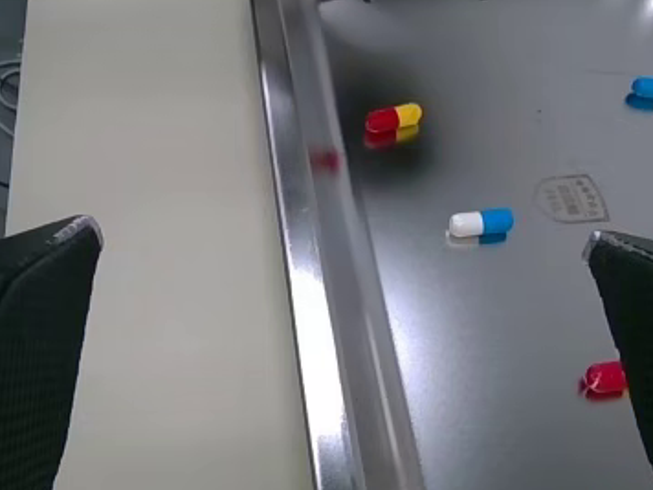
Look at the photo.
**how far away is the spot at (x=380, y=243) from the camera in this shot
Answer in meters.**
It's about 0.226 meters away.

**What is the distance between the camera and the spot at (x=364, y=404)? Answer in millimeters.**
It's about 190 millimeters away.

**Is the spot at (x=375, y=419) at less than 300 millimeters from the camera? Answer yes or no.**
yes

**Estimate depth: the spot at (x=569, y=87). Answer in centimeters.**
27.0 centimeters or so.

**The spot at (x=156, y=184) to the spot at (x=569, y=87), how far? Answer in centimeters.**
roughly 15.7 centimeters

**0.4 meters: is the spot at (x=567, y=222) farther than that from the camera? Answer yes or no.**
no

